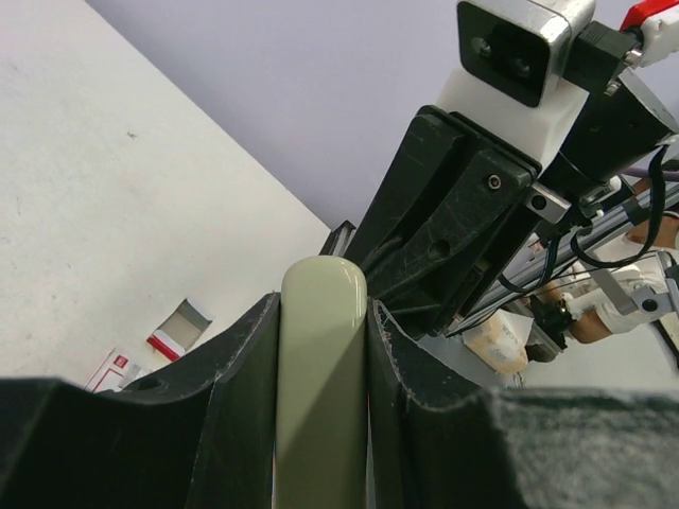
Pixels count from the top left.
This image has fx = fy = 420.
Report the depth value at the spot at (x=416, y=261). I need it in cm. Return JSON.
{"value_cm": 17.7}
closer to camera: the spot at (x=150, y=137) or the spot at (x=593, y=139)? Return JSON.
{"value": "spot at (x=593, y=139)"}
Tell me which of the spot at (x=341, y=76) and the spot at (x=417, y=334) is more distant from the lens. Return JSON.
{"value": "spot at (x=341, y=76)"}
